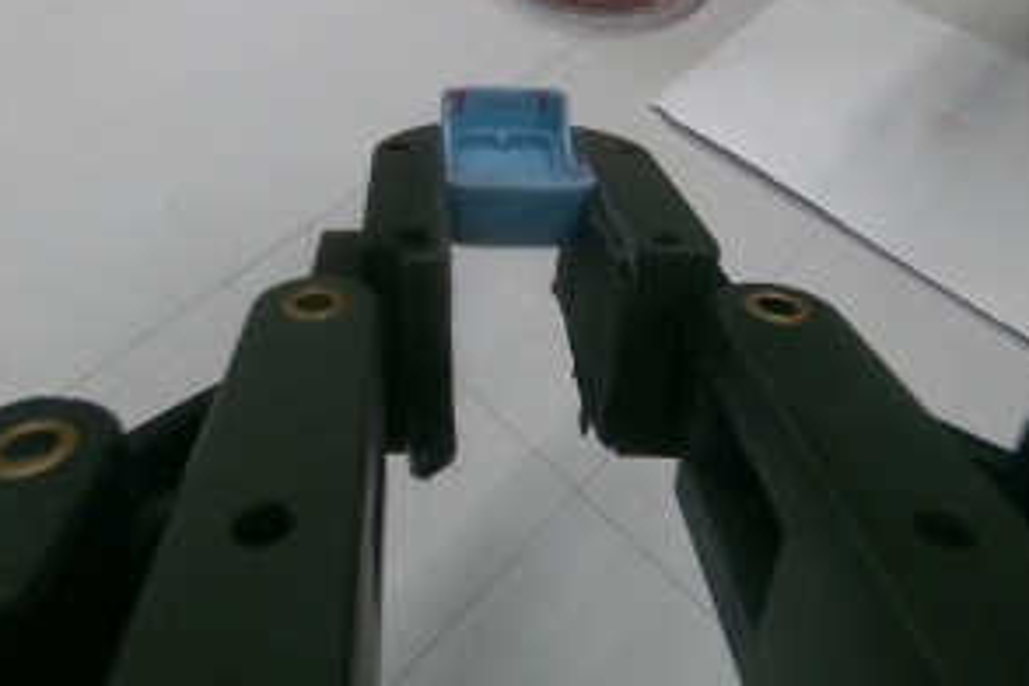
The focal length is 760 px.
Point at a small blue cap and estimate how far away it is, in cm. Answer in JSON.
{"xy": [516, 162], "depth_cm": 11.0}
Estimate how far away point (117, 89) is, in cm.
22.1
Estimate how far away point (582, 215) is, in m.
0.105
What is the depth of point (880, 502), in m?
0.056
